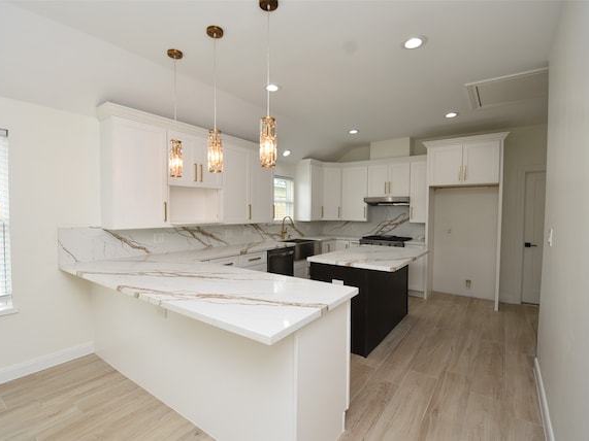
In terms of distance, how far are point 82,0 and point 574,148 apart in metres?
2.92

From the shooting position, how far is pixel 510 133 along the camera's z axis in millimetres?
4344

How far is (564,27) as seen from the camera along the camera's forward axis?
6.10ft

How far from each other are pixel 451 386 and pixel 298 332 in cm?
172

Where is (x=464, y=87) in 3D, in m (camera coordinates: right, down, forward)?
(1.71, -1.35, 3.06)

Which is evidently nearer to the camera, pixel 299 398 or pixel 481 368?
pixel 299 398

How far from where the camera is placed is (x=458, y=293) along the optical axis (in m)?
4.83

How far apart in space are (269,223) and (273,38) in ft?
9.98

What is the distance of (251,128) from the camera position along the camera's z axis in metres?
4.02

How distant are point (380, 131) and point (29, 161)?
4.33 m

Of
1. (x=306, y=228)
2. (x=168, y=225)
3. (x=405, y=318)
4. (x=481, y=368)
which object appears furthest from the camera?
(x=306, y=228)

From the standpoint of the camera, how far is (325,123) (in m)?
4.28

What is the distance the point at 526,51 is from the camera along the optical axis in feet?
7.84

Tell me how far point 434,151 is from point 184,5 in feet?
12.6

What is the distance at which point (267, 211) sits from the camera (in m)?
4.47

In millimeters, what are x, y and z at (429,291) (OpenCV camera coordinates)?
(2210, 1161, 4954)

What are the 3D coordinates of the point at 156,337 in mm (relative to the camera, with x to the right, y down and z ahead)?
(-1008, 852, 2132)

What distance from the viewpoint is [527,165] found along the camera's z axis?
14.2 feet

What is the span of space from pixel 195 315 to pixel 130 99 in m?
2.39

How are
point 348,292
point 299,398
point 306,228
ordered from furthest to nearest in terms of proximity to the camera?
point 306,228, point 348,292, point 299,398

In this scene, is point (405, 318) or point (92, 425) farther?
point (405, 318)

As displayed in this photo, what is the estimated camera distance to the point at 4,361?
7.68ft

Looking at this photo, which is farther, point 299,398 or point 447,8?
point 447,8
